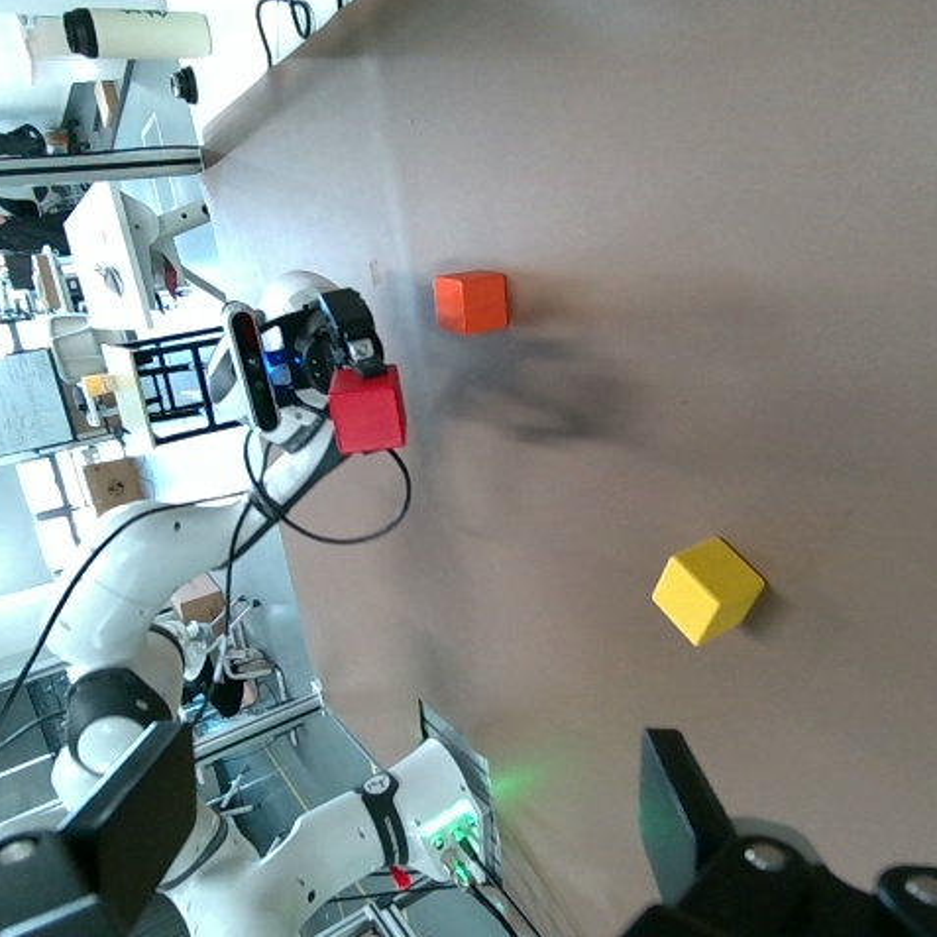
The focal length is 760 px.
Do you know how wide the red block at (368, 411) is?
(A) 1 centimetre
(B) 3 centimetres
(C) 12 centimetres
(D) 6 centimetres
D

what is distance of the red block at (368, 411) to the camera
(A) 60 centimetres
(B) 110 centimetres
A

